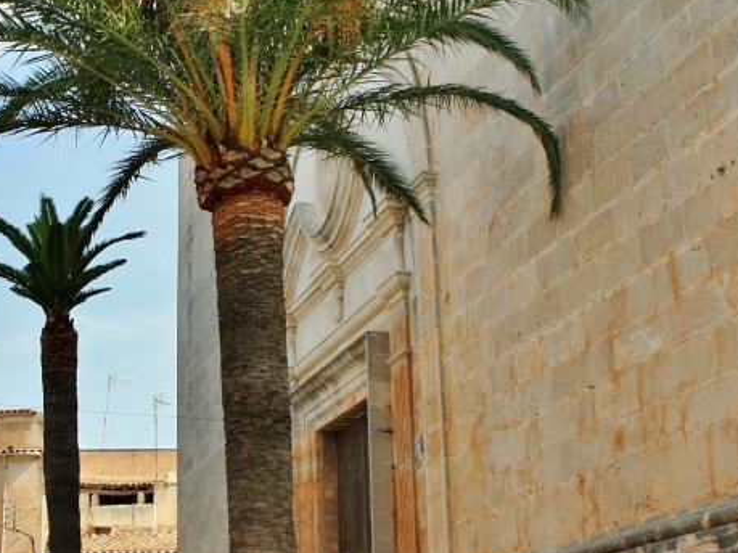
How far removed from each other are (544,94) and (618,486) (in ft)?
11.1

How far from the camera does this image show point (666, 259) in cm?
941

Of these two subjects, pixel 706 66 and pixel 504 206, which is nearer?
pixel 706 66

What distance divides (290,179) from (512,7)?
11.3 ft

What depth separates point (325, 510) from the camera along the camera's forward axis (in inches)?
612

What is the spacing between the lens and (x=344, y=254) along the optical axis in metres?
15.1

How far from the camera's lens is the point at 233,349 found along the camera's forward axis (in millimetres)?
9305

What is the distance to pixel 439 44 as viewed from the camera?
12.1 m

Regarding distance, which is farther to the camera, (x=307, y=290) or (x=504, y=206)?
(x=307, y=290)

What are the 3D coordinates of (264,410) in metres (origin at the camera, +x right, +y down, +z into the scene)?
(-0.70, 0.90, 9.19)

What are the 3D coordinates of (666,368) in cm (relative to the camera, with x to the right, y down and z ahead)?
(193, 61, 930)

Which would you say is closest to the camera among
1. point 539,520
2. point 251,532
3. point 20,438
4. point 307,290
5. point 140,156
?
point 251,532

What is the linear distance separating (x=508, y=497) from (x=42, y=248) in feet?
22.9

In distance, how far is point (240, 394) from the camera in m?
9.22

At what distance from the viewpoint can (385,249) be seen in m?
14.1

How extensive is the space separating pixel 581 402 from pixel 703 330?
1.56m

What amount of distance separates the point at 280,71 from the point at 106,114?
5.58 feet

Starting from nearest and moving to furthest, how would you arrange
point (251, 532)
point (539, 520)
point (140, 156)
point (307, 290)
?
point (251, 532), point (539, 520), point (140, 156), point (307, 290)

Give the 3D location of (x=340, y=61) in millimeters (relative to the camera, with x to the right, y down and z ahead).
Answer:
(-214, -1552, 10014)

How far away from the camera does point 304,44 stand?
31.4 ft

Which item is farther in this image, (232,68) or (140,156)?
(140,156)

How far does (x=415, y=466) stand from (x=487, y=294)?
207cm

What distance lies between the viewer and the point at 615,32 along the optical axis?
10.4 meters
